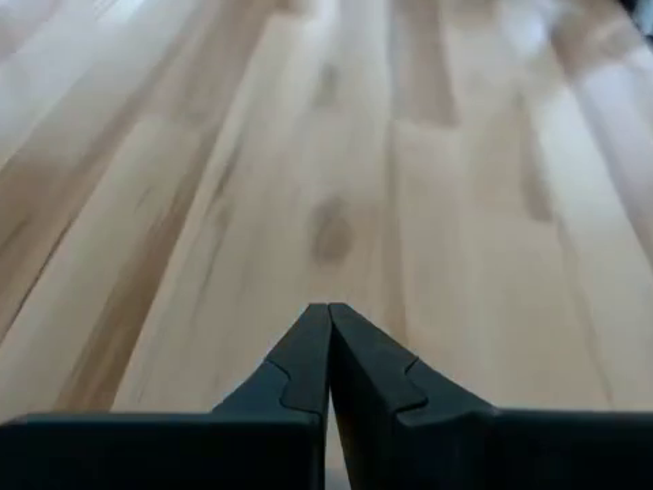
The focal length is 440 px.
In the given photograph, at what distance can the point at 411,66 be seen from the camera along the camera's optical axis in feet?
1.006

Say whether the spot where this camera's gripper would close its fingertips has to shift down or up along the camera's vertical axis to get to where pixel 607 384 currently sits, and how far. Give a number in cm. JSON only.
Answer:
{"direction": "down", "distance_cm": 3.4}

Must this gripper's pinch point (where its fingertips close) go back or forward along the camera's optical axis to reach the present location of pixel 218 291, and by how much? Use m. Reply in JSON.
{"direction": "forward", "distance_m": 0.060}

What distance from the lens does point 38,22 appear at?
261 mm

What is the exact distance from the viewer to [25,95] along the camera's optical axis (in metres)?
0.218

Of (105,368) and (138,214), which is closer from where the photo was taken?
(105,368)

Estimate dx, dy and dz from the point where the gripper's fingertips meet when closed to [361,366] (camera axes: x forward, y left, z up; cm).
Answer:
(-3.6, -0.5, 0.0)

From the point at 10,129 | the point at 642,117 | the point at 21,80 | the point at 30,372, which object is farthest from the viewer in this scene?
the point at 642,117

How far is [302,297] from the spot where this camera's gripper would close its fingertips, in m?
0.067

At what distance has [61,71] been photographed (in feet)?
0.775

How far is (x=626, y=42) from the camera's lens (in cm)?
39.1

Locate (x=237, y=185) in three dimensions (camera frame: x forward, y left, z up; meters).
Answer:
(0.207, 0.043, 0.028)

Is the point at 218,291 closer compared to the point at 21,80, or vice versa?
the point at 218,291

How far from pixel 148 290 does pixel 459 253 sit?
13.6 cm

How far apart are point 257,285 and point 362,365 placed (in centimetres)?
10.8

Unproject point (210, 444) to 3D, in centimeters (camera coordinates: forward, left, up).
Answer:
(3.4, 0.9, -1.6)

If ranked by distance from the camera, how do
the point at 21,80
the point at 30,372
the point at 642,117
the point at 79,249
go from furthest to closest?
the point at 642,117
the point at 21,80
the point at 79,249
the point at 30,372

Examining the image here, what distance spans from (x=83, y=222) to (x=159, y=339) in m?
0.065

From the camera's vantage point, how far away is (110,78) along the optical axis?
0.787 ft

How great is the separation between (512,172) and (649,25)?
28.7cm

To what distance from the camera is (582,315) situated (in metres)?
0.198

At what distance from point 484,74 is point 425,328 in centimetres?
21.8

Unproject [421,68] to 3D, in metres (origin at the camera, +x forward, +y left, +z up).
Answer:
(0.306, -0.064, 0.120)

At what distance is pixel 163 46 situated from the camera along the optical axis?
0.269 meters

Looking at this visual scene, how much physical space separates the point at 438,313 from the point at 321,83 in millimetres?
163

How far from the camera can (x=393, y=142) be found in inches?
9.83

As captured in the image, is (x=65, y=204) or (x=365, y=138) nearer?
(x=65, y=204)
